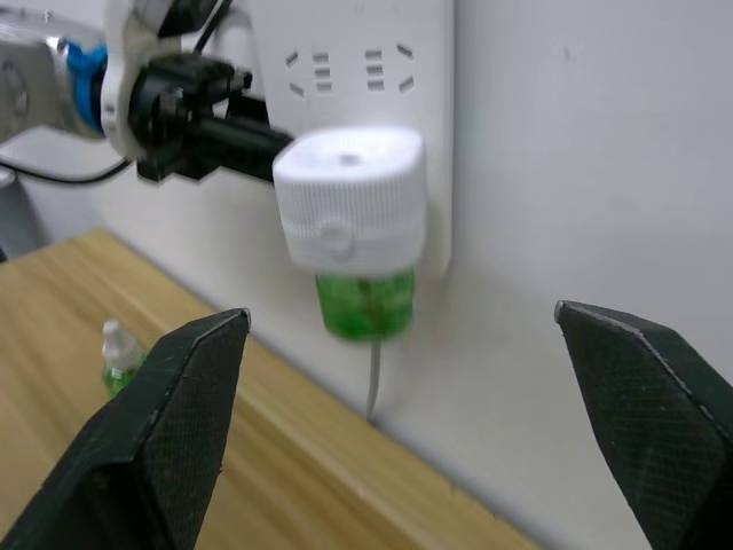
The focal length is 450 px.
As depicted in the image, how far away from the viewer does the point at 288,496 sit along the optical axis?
0.333 m

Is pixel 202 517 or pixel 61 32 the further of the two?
pixel 61 32

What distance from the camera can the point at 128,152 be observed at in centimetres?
23.0

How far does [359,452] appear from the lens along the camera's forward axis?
365 mm

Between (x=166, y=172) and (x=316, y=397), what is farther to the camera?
(x=316, y=397)

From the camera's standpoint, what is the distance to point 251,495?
1.090 ft

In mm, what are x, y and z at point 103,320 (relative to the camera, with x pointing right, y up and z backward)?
(-287, -51, -478)

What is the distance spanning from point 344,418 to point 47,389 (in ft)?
0.890

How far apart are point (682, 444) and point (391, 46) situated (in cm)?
18.7

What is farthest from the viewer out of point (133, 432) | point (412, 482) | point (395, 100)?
point (412, 482)

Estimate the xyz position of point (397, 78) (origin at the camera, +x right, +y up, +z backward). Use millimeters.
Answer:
(14, 89, -204)

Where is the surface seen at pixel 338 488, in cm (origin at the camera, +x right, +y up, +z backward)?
(-2.3, -16.5, -33.9)

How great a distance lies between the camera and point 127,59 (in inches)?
8.25

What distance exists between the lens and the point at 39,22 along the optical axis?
0.799 feet

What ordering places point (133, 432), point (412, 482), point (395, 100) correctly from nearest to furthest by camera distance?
point (133, 432)
point (395, 100)
point (412, 482)

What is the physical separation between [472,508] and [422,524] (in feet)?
0.133

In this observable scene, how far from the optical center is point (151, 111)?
0.220m

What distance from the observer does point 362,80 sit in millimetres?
213

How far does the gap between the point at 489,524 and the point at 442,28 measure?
322 mm

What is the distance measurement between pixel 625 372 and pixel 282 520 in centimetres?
30.9

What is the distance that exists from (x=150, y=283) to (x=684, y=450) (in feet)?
1.851

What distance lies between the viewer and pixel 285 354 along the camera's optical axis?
455mm

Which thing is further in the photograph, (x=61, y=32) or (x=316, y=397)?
(x=316, y=397)
